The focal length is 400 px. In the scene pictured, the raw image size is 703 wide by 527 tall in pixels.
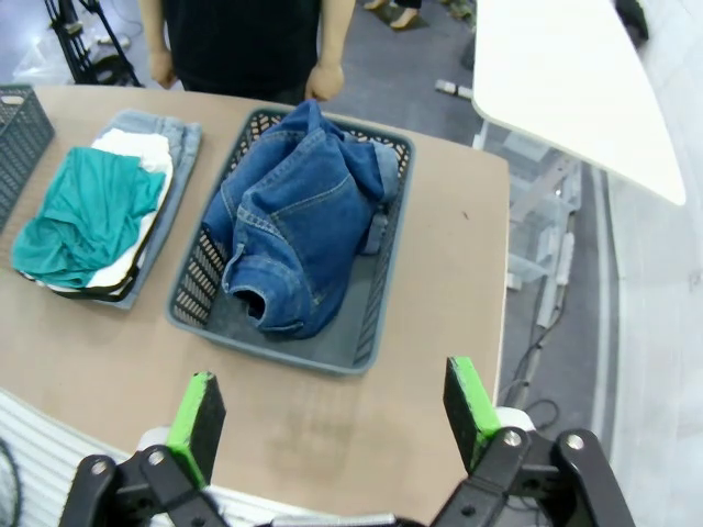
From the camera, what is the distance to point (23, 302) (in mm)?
478

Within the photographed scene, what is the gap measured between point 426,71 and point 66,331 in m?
2.073

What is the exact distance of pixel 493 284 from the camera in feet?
1.856

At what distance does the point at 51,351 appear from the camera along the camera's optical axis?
46.0 cm

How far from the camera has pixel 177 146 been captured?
564 millimetres

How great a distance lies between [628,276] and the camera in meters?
1.508

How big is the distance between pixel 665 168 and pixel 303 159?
0.904 metres

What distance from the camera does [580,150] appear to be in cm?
71.3

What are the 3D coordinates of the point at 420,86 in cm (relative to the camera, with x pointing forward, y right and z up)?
(191.2, 36.0, 96.8)

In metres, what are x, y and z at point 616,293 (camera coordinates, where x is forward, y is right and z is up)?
(1.559, 1.221, -0.097)

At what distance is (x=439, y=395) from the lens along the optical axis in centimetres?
50.0

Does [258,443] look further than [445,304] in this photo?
No

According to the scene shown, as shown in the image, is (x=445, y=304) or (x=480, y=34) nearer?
(x=445, y=304)

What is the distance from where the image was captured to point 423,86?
6.293 feet

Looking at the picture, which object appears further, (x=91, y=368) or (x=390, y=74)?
(x=390, y=74)

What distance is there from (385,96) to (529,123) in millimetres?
1286

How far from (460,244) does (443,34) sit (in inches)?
85.01
